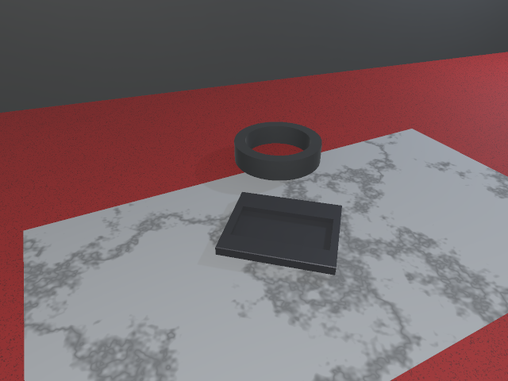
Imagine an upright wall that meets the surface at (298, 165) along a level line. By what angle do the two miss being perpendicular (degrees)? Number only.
90

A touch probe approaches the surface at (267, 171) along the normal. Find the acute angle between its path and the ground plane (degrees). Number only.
0

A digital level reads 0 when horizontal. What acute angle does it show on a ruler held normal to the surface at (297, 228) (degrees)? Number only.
90

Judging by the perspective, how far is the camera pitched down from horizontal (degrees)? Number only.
34

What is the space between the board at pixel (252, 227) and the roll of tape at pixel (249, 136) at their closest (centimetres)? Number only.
4

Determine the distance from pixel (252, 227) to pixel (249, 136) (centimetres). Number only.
15

